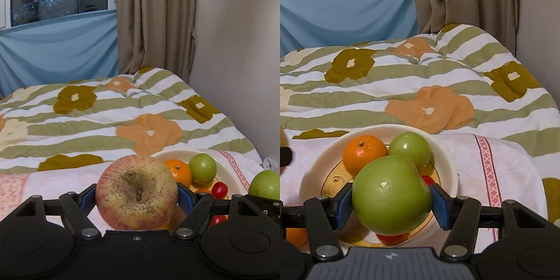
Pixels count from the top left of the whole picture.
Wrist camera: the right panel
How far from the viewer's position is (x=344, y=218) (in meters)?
0.104

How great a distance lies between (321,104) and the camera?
769 millimetres

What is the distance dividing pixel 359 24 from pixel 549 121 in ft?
4.243

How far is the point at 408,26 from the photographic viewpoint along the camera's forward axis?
4.395 feet

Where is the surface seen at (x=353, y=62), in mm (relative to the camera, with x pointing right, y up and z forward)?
(-289, 343, 897)

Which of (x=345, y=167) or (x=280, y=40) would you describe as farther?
(x=280, y=40)

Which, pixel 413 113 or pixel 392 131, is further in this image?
pixel 413 113

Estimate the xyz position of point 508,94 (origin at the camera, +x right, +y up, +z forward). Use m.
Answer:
(0.318, 0.159, 0.720)

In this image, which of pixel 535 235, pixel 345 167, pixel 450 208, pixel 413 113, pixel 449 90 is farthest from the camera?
pixel 449 90

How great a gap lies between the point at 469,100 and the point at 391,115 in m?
0.254

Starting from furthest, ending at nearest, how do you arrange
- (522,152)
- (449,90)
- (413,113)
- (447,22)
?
(447,22) → (449,90) → (413,113) → (522,152)

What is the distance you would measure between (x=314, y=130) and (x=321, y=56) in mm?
543

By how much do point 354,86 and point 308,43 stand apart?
2.934 feet

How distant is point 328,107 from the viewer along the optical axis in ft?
2.490

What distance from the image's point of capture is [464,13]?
3.450 feet

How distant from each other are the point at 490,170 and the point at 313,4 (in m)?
1.514

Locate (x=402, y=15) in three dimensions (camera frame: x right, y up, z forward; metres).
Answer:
(-0.092, 0.822, 1.285)

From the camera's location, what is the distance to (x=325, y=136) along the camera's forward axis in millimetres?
645

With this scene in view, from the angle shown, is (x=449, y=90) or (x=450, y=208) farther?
(x=449, y=90)

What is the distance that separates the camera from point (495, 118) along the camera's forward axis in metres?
0.633

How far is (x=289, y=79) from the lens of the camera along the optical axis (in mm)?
926

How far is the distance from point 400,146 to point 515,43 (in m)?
1.317

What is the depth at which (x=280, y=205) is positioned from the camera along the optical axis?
0.080 metres
